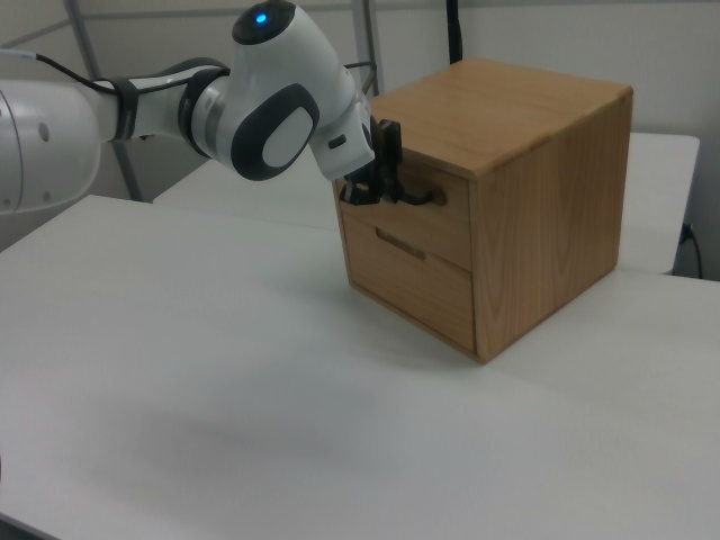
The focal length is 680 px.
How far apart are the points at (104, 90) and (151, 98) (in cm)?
5.8
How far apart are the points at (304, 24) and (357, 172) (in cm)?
23.2
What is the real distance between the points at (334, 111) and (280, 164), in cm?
9.3
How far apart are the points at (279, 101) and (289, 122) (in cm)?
2.2
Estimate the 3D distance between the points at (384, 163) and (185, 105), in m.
0.28
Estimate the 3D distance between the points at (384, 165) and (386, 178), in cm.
4.2
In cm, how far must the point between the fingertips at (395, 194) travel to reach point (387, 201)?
2.7
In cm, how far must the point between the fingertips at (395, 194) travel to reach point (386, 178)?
3.1
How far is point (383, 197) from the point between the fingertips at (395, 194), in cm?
3.5
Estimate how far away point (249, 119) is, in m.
0.69
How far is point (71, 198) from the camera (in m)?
0.58
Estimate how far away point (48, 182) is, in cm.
55.0
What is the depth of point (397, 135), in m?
0.92
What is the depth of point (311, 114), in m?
0.72
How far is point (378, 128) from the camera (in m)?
0.85
